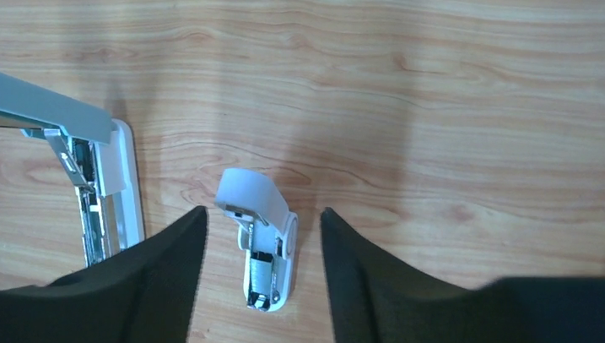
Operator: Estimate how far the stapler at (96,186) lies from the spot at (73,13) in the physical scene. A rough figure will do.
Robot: Around 11 cm.
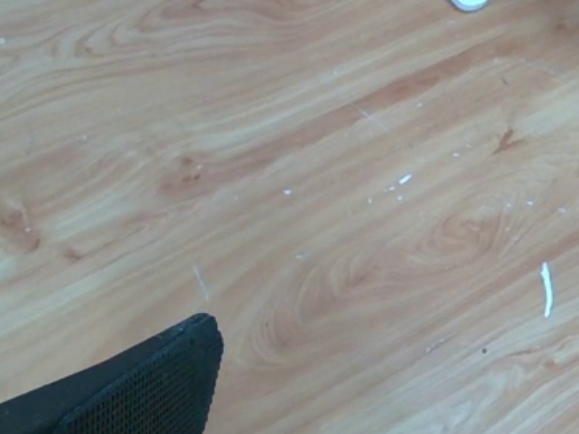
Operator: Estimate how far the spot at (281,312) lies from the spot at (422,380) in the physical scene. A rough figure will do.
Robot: Around 8 cm.
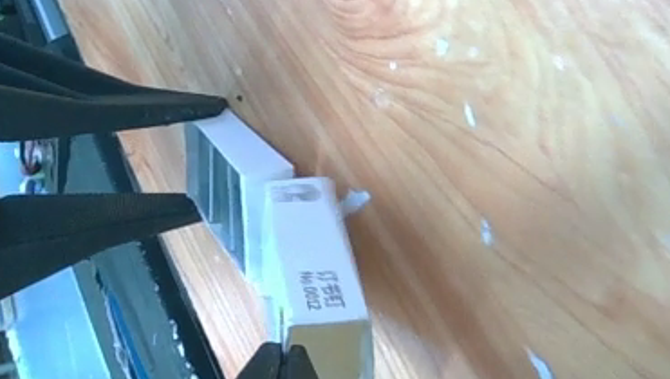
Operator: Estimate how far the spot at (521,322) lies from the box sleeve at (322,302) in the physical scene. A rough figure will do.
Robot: Around 4 cm.
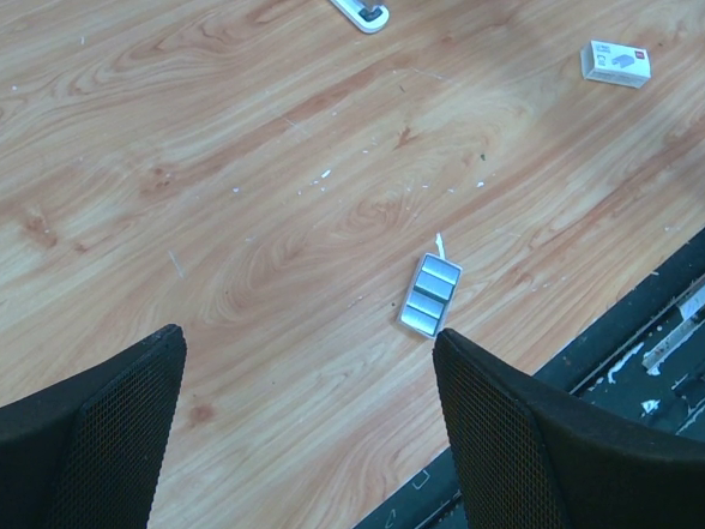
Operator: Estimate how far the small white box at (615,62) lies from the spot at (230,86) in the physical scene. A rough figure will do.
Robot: Around 34 cm.
